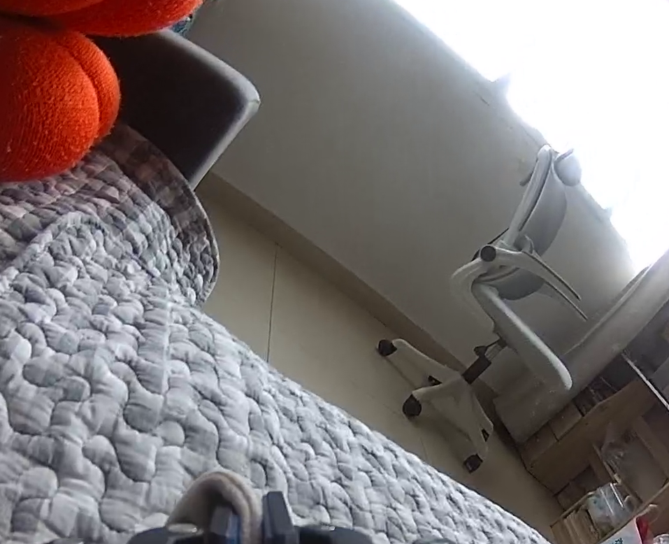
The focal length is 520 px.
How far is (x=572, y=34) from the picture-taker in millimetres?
2036

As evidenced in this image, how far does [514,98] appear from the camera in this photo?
211.2 cm

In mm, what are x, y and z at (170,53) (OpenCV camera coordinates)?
(-156, -232, 487)

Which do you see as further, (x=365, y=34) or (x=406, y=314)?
(x=406, y=314)

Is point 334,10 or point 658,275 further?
point 658,275

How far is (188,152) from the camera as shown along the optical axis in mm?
525

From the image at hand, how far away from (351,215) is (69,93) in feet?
6.278

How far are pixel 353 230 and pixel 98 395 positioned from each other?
2.047m

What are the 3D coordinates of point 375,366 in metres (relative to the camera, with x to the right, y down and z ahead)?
(0.146, 0.330, 1.830)

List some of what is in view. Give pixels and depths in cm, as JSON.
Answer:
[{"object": "orange knot cushion", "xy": [10, 30], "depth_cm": 27.9}]

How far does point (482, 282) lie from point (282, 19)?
124.1 centimetres

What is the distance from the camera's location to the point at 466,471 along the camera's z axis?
1679 mm

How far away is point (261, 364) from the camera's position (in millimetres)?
343

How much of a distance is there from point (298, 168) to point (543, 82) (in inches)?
45.83

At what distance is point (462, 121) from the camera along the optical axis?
2.108m

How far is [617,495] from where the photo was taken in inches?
69.64

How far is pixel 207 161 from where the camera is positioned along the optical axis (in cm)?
53.7

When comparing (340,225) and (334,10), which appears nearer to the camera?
(334,10)
